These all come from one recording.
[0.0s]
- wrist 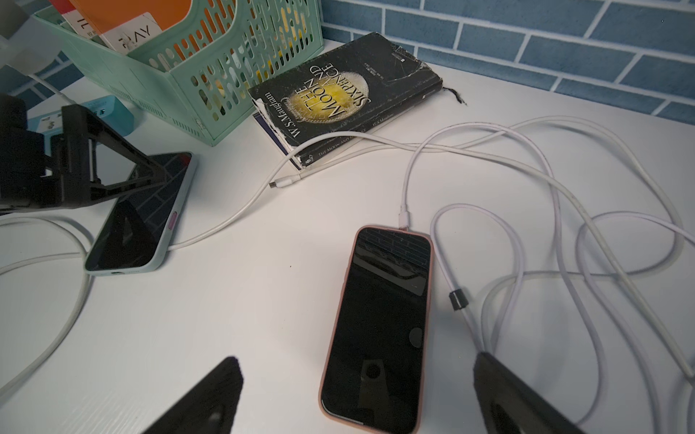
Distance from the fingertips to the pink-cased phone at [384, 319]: 11cm.
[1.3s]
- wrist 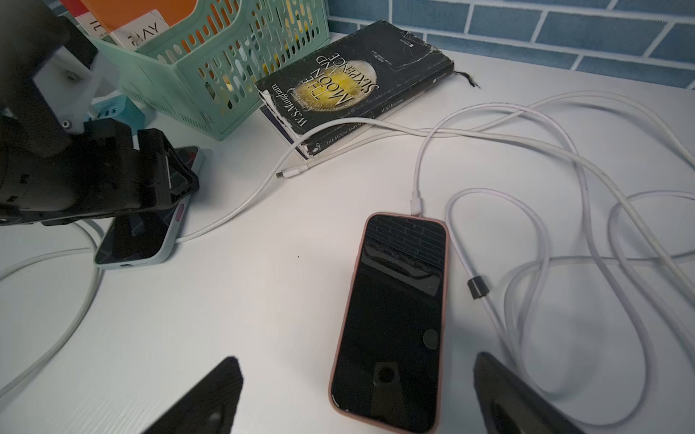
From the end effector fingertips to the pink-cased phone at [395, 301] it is 10cm.
